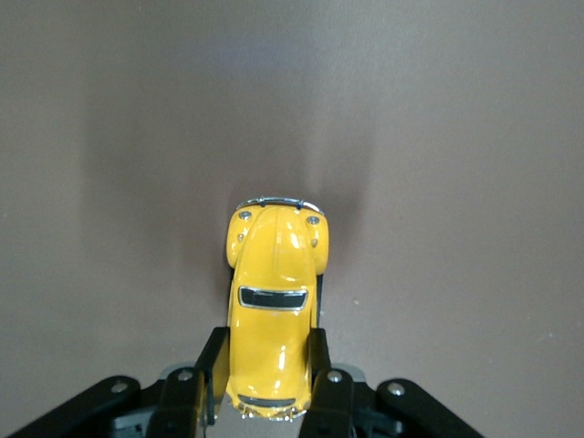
Judging by depth only, is the spot at [406, 423] nearer to the viewer than the car? Answer N/A if you can't see it.
Yep.
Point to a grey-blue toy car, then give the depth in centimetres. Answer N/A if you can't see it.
N/A
